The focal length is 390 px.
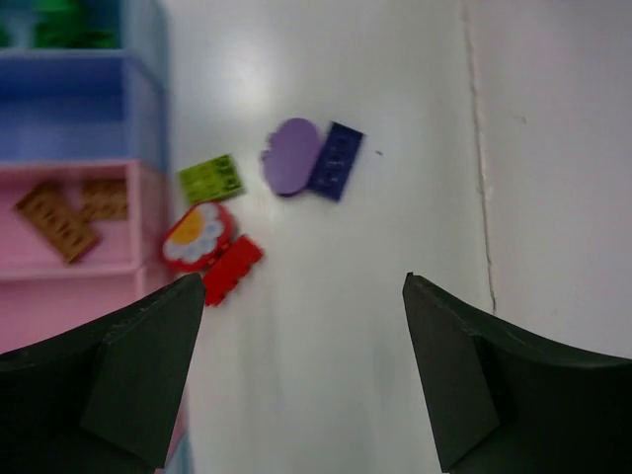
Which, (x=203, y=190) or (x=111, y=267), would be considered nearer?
(x=111, y=267)

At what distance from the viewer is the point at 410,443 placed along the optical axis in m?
0.346

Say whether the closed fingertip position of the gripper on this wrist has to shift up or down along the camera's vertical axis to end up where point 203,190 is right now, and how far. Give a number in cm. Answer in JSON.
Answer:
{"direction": "up", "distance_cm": 5.7}

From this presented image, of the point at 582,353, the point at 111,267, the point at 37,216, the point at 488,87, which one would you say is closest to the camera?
the point at 582,353

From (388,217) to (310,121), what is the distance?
0.110 meters

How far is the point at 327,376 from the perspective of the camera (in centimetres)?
34.2

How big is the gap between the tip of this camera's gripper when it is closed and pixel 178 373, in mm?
53

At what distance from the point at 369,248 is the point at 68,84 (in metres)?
0.281

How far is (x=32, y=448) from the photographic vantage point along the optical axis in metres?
0.064

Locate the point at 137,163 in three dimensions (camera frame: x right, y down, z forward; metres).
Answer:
(-0.126, -0.051, 0.266)

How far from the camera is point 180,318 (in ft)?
0.414

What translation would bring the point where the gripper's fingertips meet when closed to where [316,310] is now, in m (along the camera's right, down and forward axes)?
(0.004, 0.046, 0.193)

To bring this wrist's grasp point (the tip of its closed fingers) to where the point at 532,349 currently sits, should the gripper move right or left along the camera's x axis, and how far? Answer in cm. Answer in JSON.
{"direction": "right", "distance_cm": 4.9}

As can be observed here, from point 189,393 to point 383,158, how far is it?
0.881 ft

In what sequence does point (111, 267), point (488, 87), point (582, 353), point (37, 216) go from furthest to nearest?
point (488, 87)
point (37, 216)
point (111, 267)
point (582, 353)

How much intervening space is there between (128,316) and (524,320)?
1.143 feet

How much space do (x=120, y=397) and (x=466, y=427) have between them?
81 millimetres

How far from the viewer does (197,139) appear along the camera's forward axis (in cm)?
33.7

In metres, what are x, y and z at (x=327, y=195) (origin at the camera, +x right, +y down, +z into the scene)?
(0.007, -0.036, 0.334)

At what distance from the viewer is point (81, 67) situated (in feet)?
0.919

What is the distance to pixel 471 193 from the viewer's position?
1.157 feet

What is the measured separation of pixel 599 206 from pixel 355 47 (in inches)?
10.60

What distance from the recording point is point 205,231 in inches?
12.08

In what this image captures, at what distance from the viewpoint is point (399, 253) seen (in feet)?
1.141

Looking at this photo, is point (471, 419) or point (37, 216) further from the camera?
point (37, 216)

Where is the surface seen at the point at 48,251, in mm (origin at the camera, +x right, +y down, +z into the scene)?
(-230, 12, 325)

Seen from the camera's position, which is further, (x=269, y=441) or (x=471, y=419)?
(x=269, y=441)
